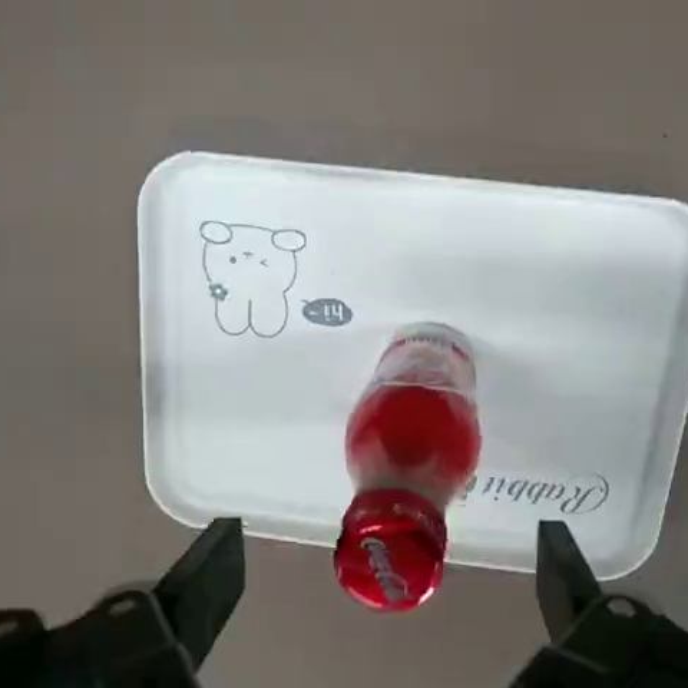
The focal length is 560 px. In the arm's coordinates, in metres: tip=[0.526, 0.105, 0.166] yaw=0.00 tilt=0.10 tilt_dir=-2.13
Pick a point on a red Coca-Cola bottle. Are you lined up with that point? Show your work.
Red Coca-Cola bottle: at (399, 459)
Going straight down, the gripper lands at: (393, 532)
Error right in the picture ≈ 0.000 m
Error up in the picture ≈ 0.015 m
Picture right, in the arm's axes = (cos(yaw), sin(yaw)) = (cos(0.00), sin(0.00)) = (1.000, 0.000)
Picture up, in the arm's axes = (-sin(yaw), cos(yaw)) = (0.000, 1.000)
Move = error right × picture right + error up × picture up = 0.000 × (1.000, 0.000) + 0.015 × (0.000, 1.000) = (0.000, 0.015) m
Target = tip + move = (0.526, 0.105) + (0.000, 0.015) = (0.526, 0.120) m
Length of the move = √(0.000² + 0.015²) = 0.015 m
Lined up (within 0.02 m)? 0.015 < 0.02, so yes
